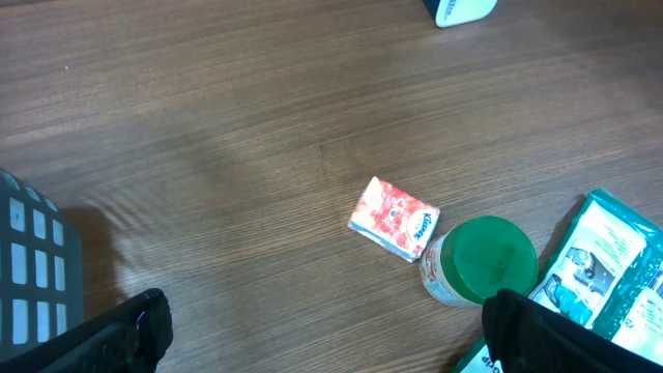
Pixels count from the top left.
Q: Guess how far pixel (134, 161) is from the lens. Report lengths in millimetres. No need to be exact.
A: Around 347 mm.
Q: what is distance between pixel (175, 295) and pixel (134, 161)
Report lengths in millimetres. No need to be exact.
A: Best guess: 148 mm.
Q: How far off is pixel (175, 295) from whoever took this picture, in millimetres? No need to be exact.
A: I'd estimate 304 mm.
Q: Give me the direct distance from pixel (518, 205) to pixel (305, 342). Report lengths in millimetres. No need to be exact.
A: I'd say 259 mm.
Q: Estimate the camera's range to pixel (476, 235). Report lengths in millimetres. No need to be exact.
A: About 255 mm from the camera.
